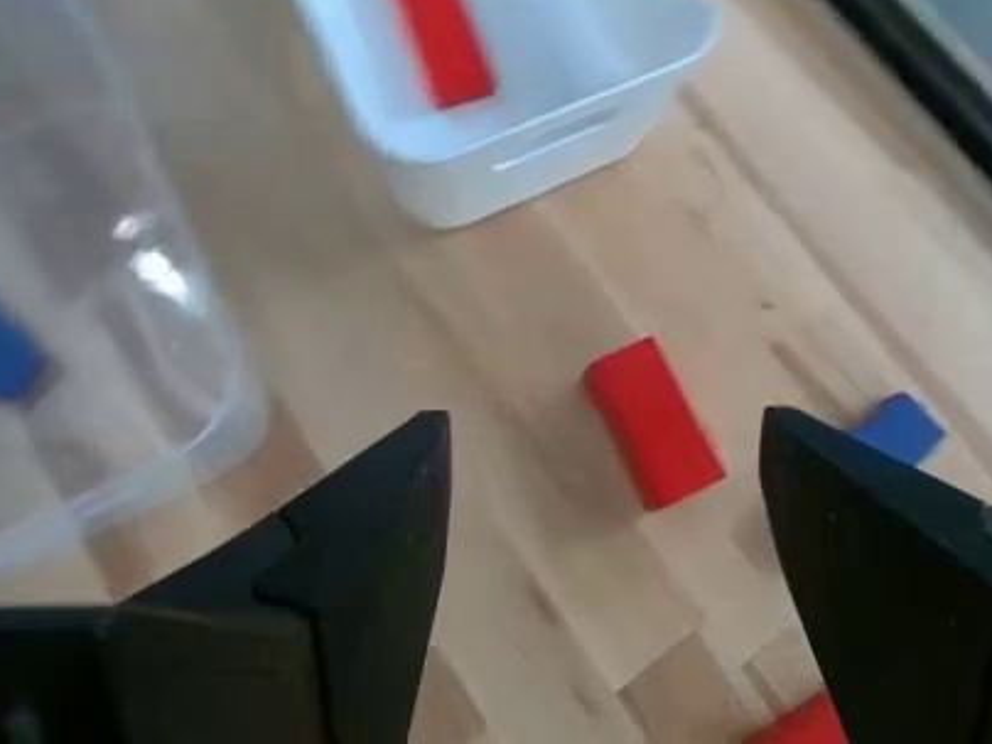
To get to the red block at pixel [637, 396], does the white bin at pixel [592, 40] need to travel up or down in the frame? Answer: down
Is the red block at pixel [637, 396] too wide for a 1 centimeter grip? Reply YES or NO. Answer: YES
